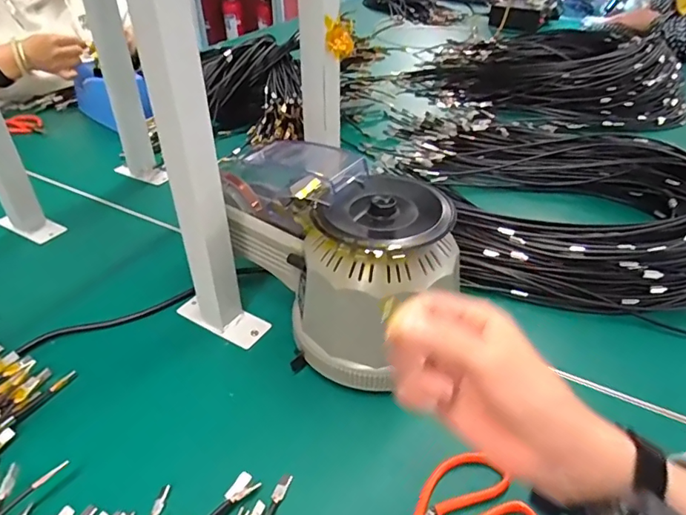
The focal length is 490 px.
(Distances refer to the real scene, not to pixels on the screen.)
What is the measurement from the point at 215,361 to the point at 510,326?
0.294 meters

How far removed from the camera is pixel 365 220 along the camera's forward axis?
1.303ft

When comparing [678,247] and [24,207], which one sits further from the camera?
[24,207]

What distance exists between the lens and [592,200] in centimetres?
71.6

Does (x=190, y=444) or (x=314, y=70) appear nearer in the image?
(x=190, y=444)

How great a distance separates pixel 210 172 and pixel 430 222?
0.605 ft

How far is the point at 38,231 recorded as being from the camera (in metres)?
0.626

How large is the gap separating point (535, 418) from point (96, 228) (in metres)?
0.596

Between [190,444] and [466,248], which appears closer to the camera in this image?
[190,444]

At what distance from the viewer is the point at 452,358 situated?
25.5 cm

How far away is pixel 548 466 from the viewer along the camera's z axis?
253mm

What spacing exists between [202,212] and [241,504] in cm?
22.7

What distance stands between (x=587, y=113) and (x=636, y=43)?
198 millimetres

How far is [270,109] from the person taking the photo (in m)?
0.848

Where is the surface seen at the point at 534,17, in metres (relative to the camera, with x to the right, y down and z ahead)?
(0.605, -0.759, 1.543)

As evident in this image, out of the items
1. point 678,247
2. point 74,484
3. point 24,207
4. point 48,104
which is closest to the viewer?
point 74,484

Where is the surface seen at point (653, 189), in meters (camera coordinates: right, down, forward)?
(0.419, -0.091, 0.658)

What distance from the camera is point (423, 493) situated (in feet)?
1.153

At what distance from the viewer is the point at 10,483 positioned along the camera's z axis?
1.163 ft

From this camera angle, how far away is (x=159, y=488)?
14.37 inches

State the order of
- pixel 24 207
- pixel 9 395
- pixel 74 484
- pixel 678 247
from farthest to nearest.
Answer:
pixel 24 207, pixel 678 247, pixel 9 395, pixel 74 484

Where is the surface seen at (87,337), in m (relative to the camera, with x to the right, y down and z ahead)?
(-0.258, 0.081, 0.494)

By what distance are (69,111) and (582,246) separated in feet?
3.205
